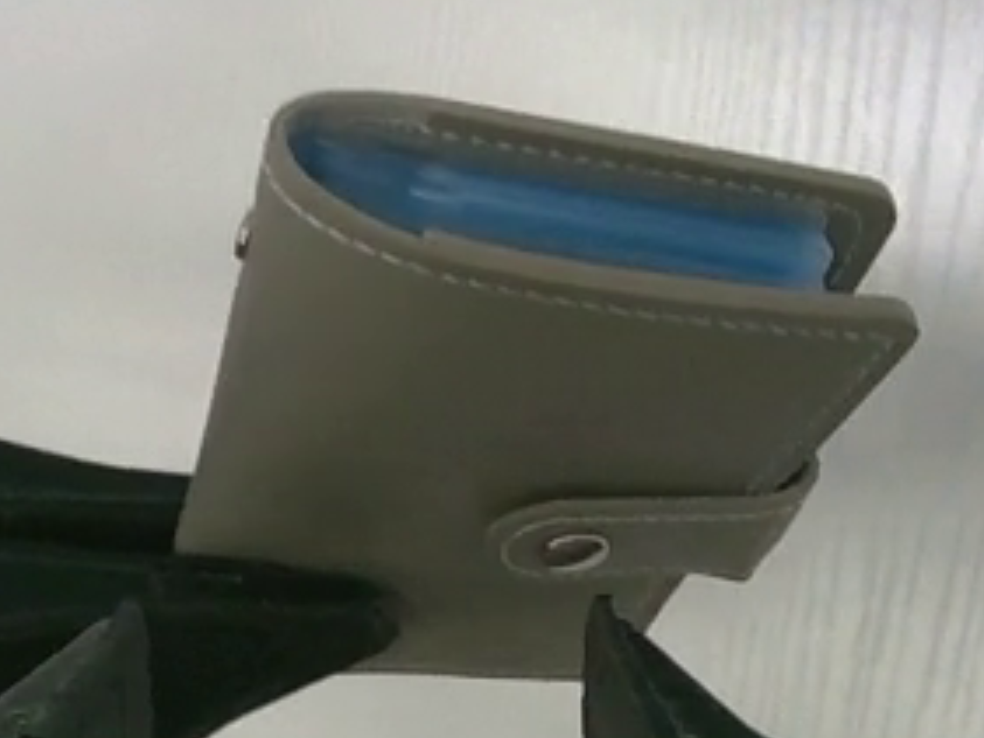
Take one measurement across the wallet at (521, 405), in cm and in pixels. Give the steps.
Physical span ≈ 7.5 cm
Edge pixels: (222, 350), (814, 459)
Span in pixels = √((814 − 222)² + (459 − 350)²) = 602 px
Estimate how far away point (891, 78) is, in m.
0.284
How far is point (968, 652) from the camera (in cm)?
28.5
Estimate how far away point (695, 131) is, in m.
0.315
